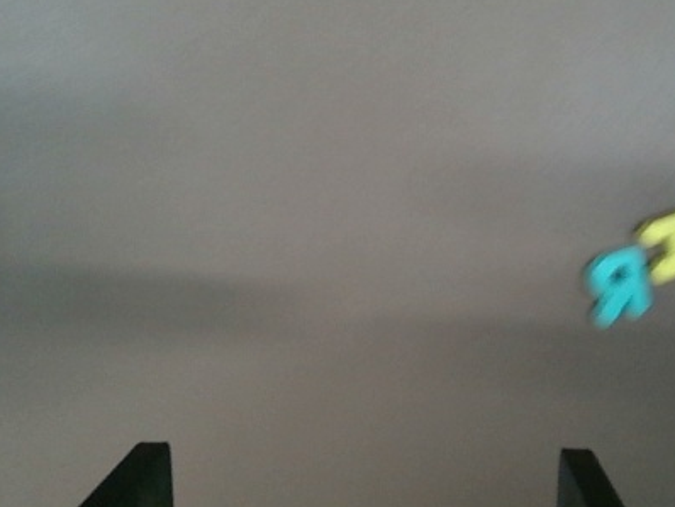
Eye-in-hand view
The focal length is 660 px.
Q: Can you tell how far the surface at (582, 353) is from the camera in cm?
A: 33.1 cm
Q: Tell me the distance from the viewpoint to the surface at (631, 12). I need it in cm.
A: 29.4 cm
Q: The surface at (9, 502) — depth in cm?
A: 34.6 cm
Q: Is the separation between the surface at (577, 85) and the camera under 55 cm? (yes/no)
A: yes
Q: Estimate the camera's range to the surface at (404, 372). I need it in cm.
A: 33.2 cm
